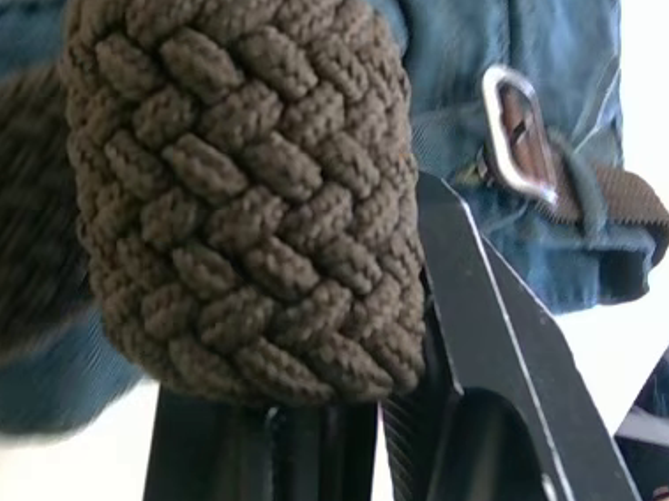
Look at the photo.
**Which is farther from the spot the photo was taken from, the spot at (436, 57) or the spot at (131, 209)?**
The farther one is the spot at (436, 57).

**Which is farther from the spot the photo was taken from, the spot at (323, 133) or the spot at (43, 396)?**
The farther one is the spot at (43, 396).

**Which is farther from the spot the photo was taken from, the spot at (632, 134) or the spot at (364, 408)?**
The farther one is the spot at (632, 134).

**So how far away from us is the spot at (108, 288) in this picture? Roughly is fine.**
Depth: 6 cm.

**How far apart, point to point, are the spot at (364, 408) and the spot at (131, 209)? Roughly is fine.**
Estimated: 3 cm.

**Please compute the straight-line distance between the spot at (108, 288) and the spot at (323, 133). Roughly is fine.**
It comes to 2 cm.

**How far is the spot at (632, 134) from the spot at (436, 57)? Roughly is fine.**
Estimated: 31 cm.

